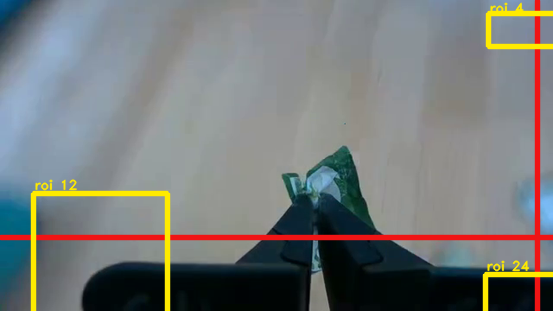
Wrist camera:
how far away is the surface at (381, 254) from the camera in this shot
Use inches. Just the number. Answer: 2.4
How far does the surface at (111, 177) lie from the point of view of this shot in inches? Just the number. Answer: 9.6
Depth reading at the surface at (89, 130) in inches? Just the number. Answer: 10.5
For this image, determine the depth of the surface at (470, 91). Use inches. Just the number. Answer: 9.3
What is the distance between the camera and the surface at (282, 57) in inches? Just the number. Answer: 10.9
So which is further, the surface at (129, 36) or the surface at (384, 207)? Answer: surface at (129, 36)
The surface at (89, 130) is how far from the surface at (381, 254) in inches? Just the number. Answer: 11.6
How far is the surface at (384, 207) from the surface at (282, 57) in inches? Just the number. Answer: 6.7
